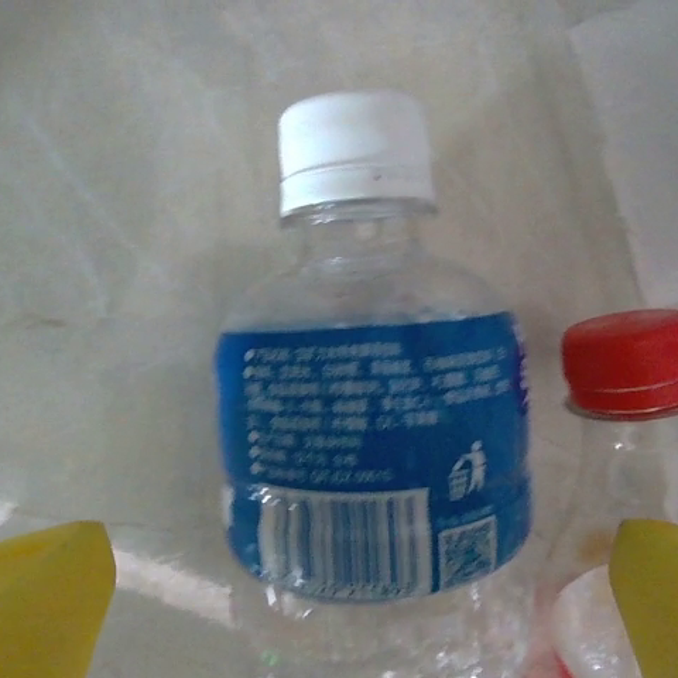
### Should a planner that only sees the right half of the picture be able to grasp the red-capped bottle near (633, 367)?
yes

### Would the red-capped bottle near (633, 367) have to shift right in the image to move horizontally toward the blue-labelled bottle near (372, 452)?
no

